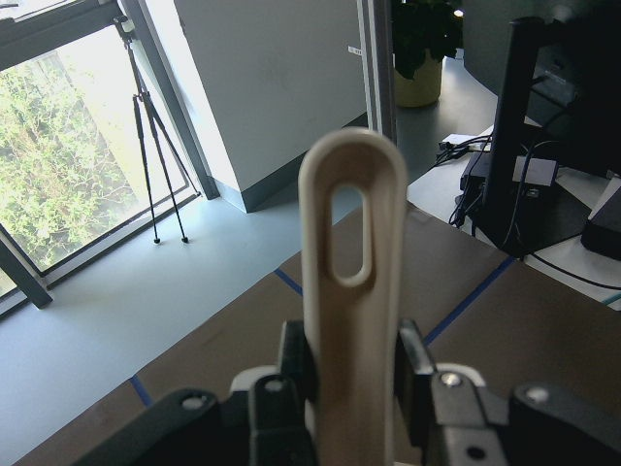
Seen from the camera, the surface at (505,93) lies at a depth of 0.60 metres.
Seen from the camera, the surface at (74,118) lies at a depth of 1.70 metres.
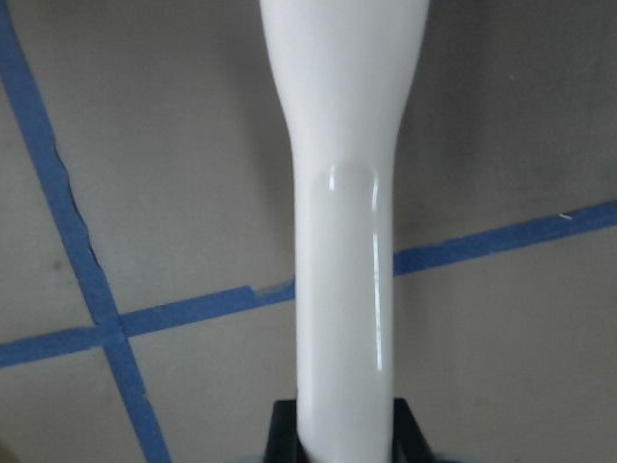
Seen from the camera, the surface at (59,412) lies at a depth of 0.21 metres.
Seen from the camera, the surface at (292,1) lies at a depth of 0.12 metres.
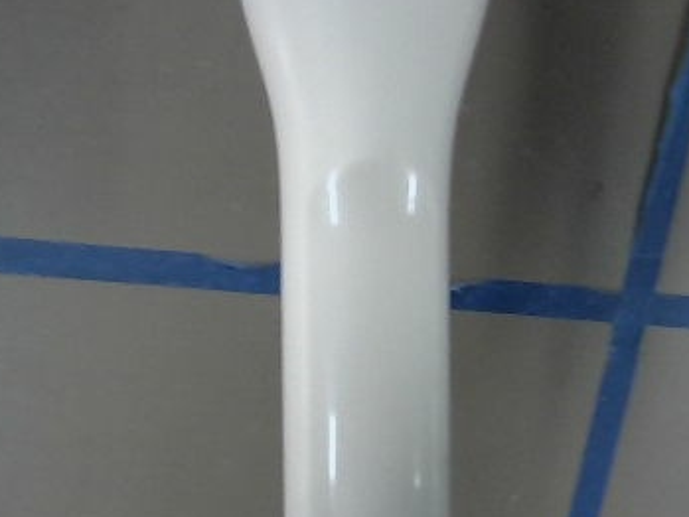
Seen from the camera, the surface at (612,504) lies at a depth of 0.28 metres.
Seen from the camera, the surface at (466,46) lies at a depth of 0.13 metres.
